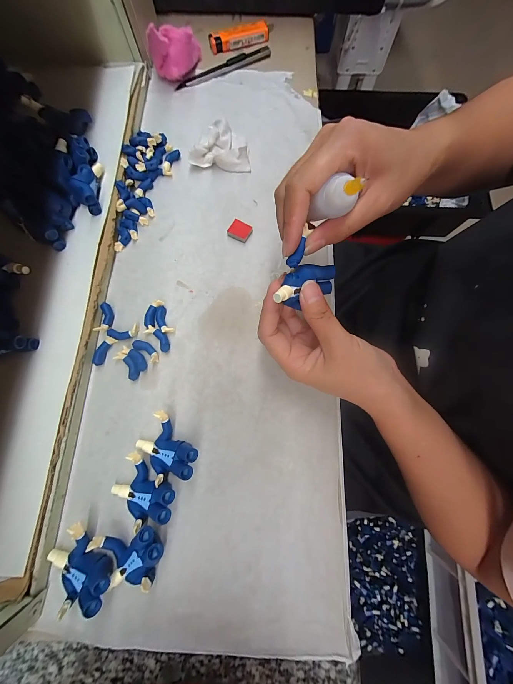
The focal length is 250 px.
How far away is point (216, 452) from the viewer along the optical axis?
21.5 cm

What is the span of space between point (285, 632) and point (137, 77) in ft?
1.874

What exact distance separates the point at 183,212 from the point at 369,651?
1179mm

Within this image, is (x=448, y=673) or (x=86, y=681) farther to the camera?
(x=448, y=673)

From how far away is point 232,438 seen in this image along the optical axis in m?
0.218

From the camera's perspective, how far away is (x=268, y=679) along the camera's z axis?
0.575 feet

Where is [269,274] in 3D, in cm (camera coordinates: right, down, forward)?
(1.4, -7.0, 25.8)

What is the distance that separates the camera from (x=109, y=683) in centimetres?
17.3

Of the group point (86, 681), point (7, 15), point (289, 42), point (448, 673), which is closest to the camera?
point (86, 681)

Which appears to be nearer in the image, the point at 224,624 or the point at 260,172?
the point at 224,624

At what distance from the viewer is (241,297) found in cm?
25.0

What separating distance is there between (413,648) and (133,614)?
1005 millimetres

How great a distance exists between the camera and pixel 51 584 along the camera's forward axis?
18.9 centimetres

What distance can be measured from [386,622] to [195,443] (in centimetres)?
97.6

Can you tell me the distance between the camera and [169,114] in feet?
1.030

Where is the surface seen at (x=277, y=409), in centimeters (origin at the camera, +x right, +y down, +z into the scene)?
(1.9, 6.0, 22.4)

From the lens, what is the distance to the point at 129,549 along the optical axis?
0.189m

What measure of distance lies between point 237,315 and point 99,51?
0.366 m

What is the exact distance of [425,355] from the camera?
0.229 meters

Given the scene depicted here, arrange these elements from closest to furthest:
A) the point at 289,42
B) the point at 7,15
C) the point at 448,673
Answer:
1. the point at 7,15
2. the point at 289,42
3. the point at 448,673

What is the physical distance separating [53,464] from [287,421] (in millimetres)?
193

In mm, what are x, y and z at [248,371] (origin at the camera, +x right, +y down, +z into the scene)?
(-8, 28, 234)
